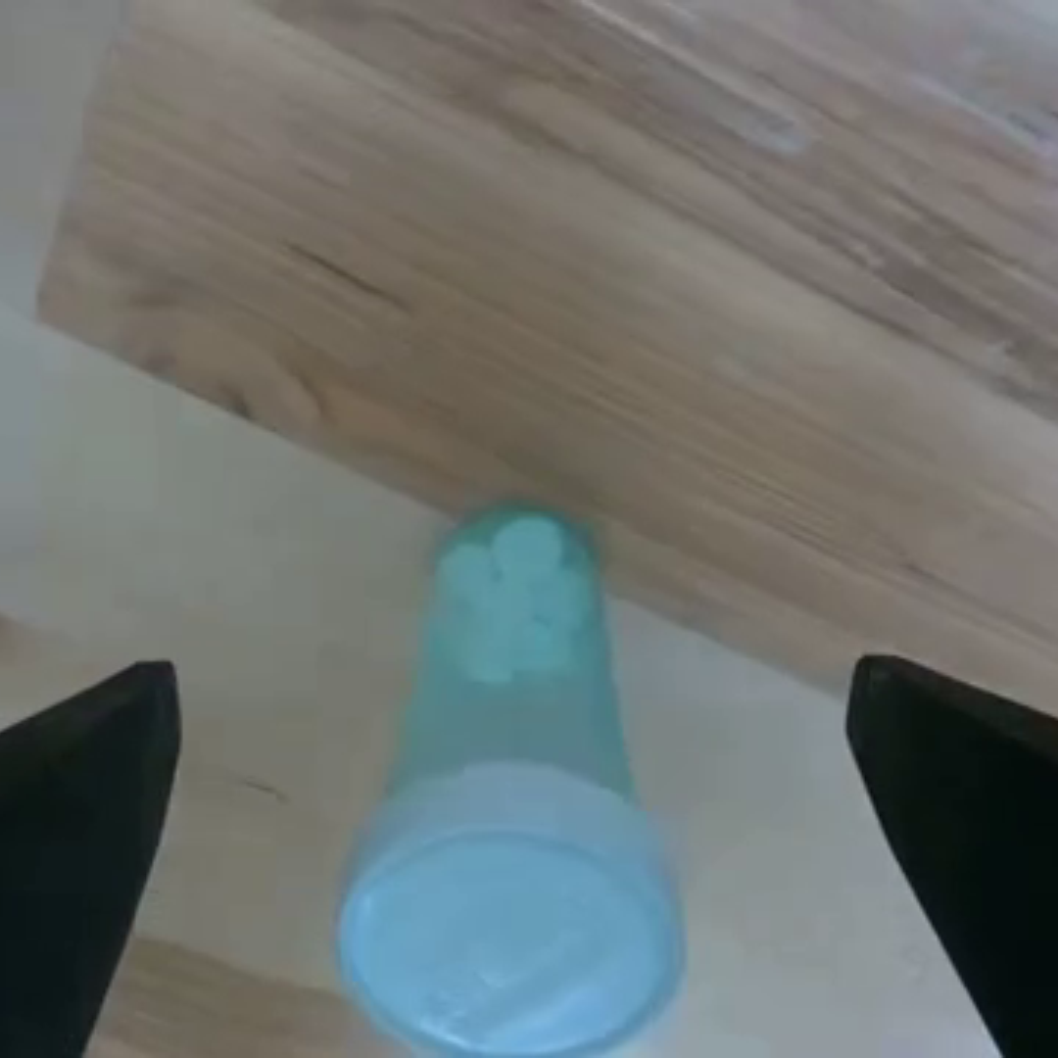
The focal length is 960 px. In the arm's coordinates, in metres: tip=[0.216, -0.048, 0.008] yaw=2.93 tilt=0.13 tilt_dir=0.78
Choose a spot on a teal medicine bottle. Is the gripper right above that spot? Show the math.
Teal medicine bottle: at (504, 677)
Where the gripper would land: (513, 703)
Gap right in the image ≈ -0.002 m
Gap up in the image ≈ 0.011 m
Image right, in the arm's axes = (cos(yaw), sin(yaw)) = (cos(2.93), sin(2.93)) = (-0.978, 0.210)
Image up, in the arm's axes = (-sin(yaw), cos(yaw)) = (-0.210, -0.978)
Move = gap right · image right + gap up · image up = -0.002 · (-0.978, 0.210) + 0.011 · (-0.210, -0.978) = (0.000, -0.011) m
New position = tip + move = (0.216, -0.048) + (0.000, -0.011) = (0.216, -0.059) m
Length of the move = √(0.000² + (-0.011)²) = 0.011 m
Lined up (within 0.02 m)? 0.011 < 0.02, so yes
